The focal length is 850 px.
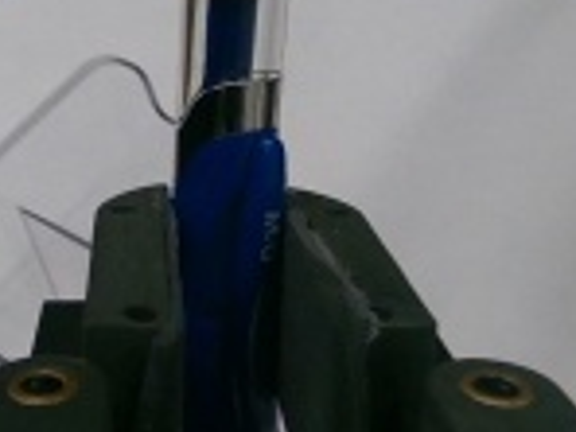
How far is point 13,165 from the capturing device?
0.212 m

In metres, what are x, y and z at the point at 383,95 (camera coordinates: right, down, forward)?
(0.037, -0.049, 0.358)

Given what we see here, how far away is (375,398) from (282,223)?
0.080ft

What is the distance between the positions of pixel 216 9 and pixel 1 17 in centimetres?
34.5

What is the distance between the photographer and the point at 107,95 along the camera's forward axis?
22.7 centimetres

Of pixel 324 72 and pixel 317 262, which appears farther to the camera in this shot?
pixel 324 72

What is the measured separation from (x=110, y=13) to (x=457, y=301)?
21.5cm

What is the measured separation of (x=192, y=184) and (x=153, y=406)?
0.027m

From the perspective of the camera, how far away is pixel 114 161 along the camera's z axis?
0.236 metres

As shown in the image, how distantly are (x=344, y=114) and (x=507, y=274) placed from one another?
9.5 cm

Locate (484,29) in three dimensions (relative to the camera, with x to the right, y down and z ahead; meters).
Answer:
(0.083, -0.080, 0.383)

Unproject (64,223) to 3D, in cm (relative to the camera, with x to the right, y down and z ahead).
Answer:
(-6.2, 0.2, 22.9)

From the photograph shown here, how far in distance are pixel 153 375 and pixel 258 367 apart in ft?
0.082

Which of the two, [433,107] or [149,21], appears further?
[149,21]

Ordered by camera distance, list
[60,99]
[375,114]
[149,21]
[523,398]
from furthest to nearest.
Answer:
[149,21], [375,114], [60,99], [523,398]

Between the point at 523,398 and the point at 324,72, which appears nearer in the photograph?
the point at 523,398

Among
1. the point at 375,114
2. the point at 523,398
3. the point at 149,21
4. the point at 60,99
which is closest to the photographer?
the point at 523,398

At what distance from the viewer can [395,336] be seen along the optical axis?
3.03 inches

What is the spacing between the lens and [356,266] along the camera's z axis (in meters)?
0.087

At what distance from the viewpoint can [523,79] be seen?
1.186 ft

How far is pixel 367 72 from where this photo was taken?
367 mm

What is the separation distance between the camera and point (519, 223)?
31.5 cm

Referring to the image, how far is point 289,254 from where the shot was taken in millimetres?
93
